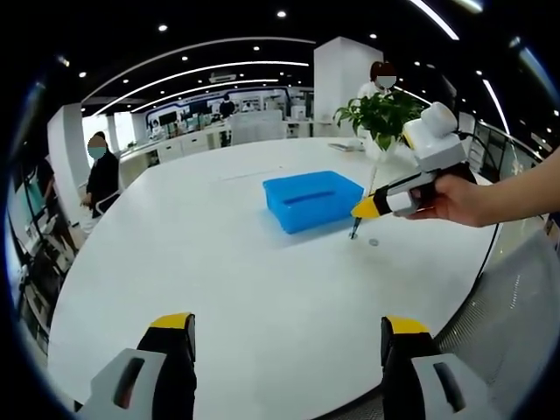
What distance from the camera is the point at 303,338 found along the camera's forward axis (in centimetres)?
16.8

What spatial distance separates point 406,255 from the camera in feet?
0.840

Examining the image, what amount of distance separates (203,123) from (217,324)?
5.277m

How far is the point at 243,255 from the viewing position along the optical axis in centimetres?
27.1

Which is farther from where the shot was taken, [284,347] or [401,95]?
[401,95]

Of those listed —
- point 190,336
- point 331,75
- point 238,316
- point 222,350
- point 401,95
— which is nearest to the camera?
point 190,336

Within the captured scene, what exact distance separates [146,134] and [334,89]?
521.9 cm

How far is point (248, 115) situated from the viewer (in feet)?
4.615

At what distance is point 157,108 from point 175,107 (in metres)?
0.662

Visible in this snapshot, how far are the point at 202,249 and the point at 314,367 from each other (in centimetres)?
23.9

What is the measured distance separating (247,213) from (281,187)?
0.087 metres

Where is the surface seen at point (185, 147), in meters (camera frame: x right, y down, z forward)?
(-1.394, -1.073, 2.044)

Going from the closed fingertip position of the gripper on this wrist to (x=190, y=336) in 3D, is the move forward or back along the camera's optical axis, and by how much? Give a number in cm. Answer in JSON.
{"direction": "back", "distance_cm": 3.7}

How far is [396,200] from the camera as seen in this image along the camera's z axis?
198mm

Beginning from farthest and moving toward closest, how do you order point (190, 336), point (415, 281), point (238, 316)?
point (415, 281), point (238, 316), point (190, 336)

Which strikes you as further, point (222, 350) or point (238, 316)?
point (238, 316)

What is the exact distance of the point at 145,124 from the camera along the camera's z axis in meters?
3.627

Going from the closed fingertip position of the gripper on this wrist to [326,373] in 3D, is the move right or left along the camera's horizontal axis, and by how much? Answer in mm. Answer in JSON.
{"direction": "right", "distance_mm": 32}

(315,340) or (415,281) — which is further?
(415,281)

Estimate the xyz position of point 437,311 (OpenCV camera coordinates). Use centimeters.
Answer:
(19.7, 11.3, 16.6)

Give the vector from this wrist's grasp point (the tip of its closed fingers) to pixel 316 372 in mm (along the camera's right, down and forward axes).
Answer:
(22, 81, 20)

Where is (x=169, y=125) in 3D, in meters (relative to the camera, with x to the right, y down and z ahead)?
(-3.005, -2.541, 3.388)

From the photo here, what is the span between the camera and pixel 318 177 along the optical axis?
39.7 centimetres

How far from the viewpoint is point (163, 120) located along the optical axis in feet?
10.617

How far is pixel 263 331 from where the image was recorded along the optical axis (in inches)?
6.88

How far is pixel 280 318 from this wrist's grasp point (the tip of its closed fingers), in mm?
85

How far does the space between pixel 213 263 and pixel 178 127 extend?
17.064ft
